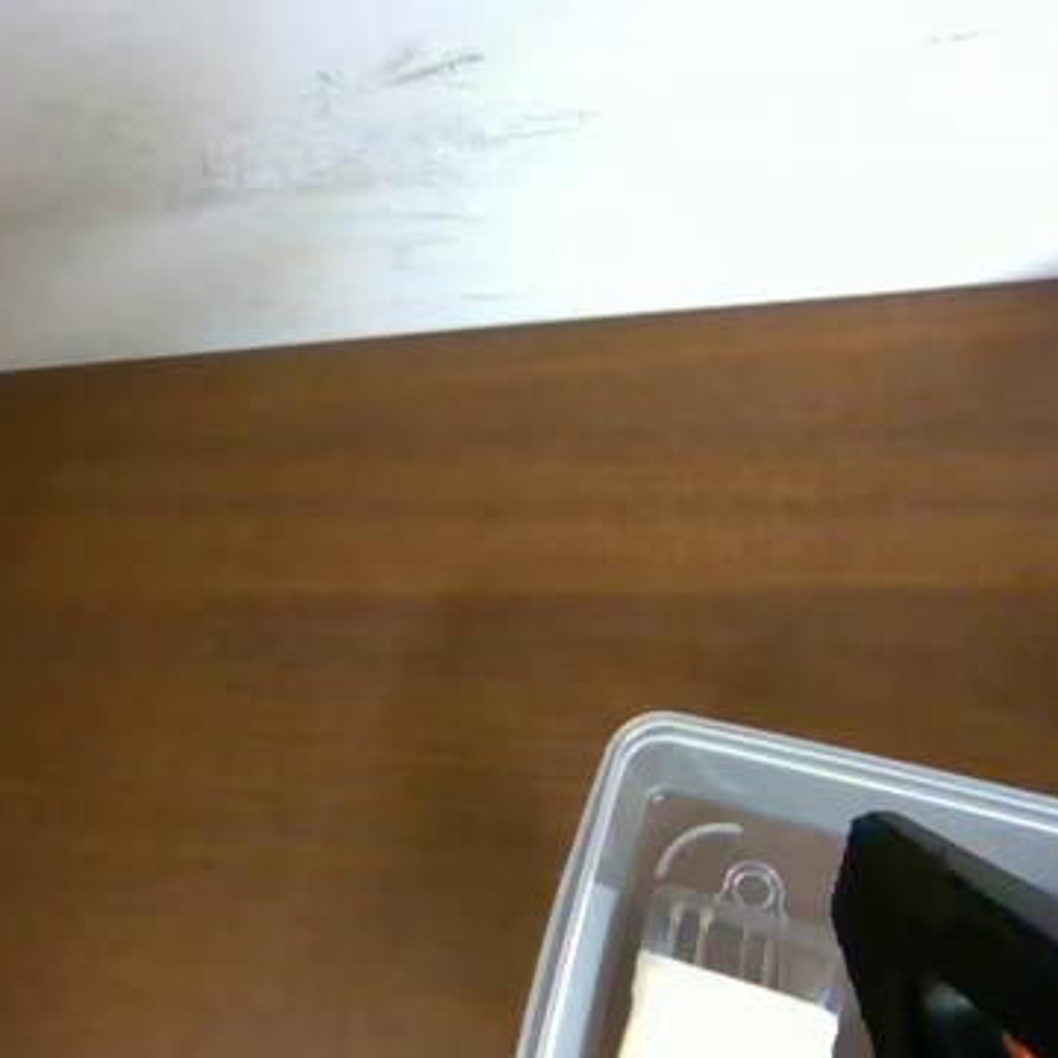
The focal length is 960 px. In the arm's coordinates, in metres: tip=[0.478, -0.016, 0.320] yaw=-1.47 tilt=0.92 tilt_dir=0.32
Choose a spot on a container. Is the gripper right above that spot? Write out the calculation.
Container: at (721, 797)
Spot straight below the gripper: (614, 950)
Gap right in the image ≈ 0.048 m
Gap up in the image ≈ 0.057 m
Image right, in the arm's axes = (cos(yaw), sin(yaw)) = (cos(-1.47), sin(-1.47)) = (0.101, -0.995)
Image up, in the arm's axes = (-sin(yaw), cos(yaw)) = (0.995, 0.101)
Move = gap right × image right + gap up × image up = 0.048 × (0.101, -0.995) + 0.057 × (0.995, 0.101) = (0.062, -0.042) m
Target = tip + move = (0.478, -0.016) + (0.062, -0.042) = (0.540, -0.058) m
Distance to move = √(0.062² + (-0.042)²) = 0.075 m
Lined up (within 0.02 m)? 0.075 ≥ 0.02, so no
